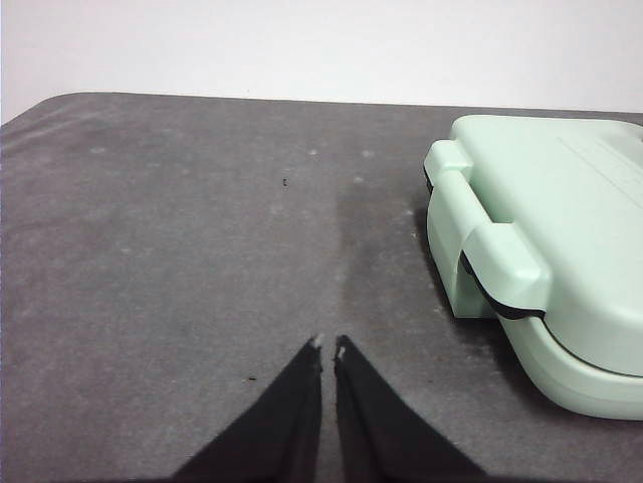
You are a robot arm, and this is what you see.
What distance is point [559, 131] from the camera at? 14.0 in
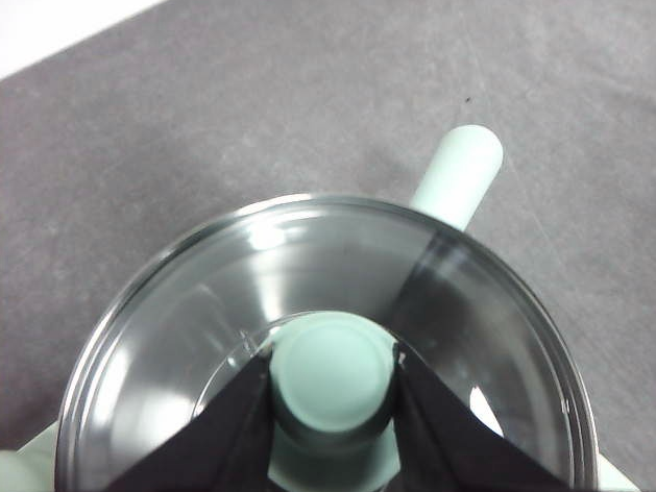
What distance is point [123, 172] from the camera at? 14.3 in
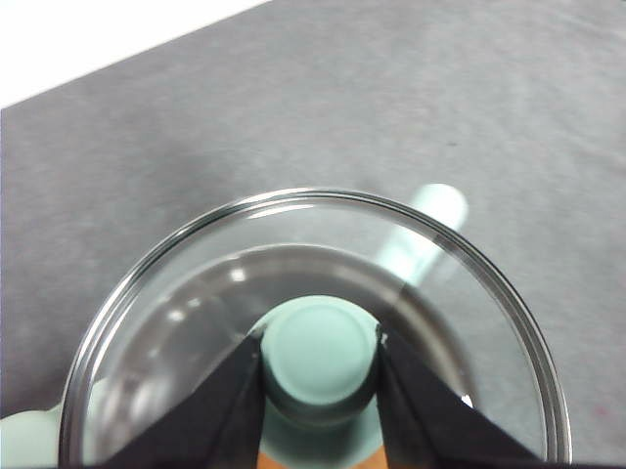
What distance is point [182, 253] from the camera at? 6.7 in
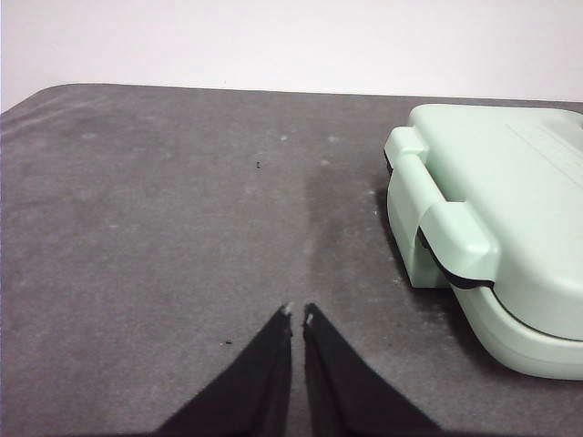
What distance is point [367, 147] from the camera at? 20.4 in
